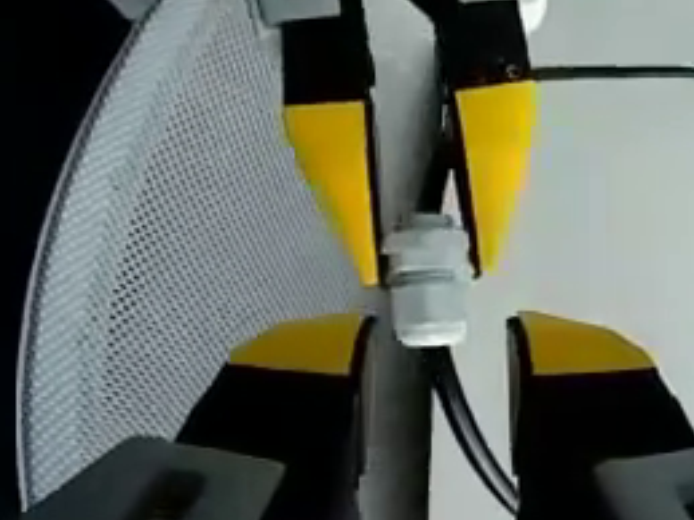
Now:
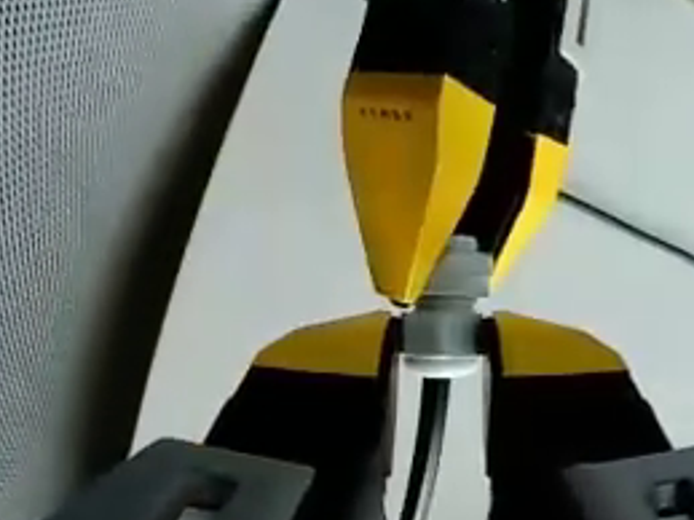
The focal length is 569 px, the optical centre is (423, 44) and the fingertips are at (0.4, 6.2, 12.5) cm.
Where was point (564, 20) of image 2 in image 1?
out of view
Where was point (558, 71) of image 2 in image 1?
[478, 14]
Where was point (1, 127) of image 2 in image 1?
[231, 267]
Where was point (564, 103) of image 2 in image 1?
[503, 39]
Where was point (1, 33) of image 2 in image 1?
[198, 194]
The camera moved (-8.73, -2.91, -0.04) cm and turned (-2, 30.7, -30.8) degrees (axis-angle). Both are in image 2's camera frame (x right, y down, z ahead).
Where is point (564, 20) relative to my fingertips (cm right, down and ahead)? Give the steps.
Match in image 1: out of view, so can't triangulate
Estimated depth ≈ 14.5 cm
Right of the camera = (x - centre x) * depth / focal length = (564 - 423) * 14.5 / 569 = 3.6 cm
Down from the camera = (y - centre y) * depth / focal length = (20 - 44) * 14.5 / 569 = -0.6 cm
Offset = (right, down, depth) - fingertips = (3.6, -0.6, 14.5) - (0.4, 6.2, 12.5) = (3.2, -6.8, 2.0) cm
Between the fingers? no
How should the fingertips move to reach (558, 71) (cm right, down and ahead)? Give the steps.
Match in image 1: (478, 14)
Lens distortion: small
With the camera's turn undone = (478, 14) rotated by (2, -30.7, 30.8) degrees = (187, -60)
Disparity in x = 187 - 558 = -371 px
Pixels from centre = 187 - 423 = -236 px
Depth = (focal length * move right - pixels from centre * move ahead) / disparity = (569 * (-8.73) - (-236) * (-0.04)) / (-371) = (-4967.37 - 9.44) / (-371) = -4976.81 / (-371) = 13.4 cm
Right of the camera = (x - centre x) * depth / focal length = (558 - 423) * 13.4 / 569 = 3.2 cm
Down from the camera = (y - centre y) * depth / focal length = (71 - 44) * 13.4 / 569 = 0.6 cm
Offset = (right, down, depth) - fingertips = (3.2, 0.6, 13.4) - (0.4, 6.2, 12.5) = (2.8, -5.6, 0.9) cm
Between the fingers? no
